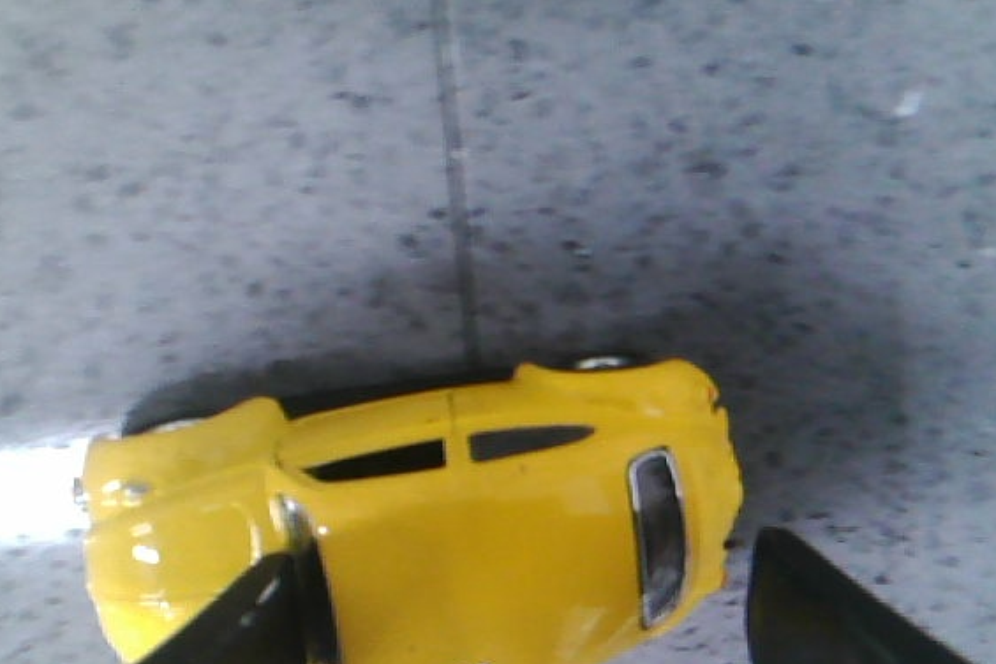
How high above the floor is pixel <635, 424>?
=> about 0.033 metres
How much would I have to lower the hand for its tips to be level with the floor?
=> about 0.038 metres
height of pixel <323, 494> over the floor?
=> about 0.036 metres
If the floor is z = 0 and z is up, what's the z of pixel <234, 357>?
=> about 0.000 metres
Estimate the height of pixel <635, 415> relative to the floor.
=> about 0.032 metres
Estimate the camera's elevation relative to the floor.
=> about 0.145 metres
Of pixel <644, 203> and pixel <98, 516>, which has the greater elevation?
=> pixel <98, 516>
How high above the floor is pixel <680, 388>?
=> about 0.029 metres
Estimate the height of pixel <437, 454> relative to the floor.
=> about 0.035 metres
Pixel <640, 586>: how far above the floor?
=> about 0.040 metres
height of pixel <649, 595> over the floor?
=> about 0.040 metres
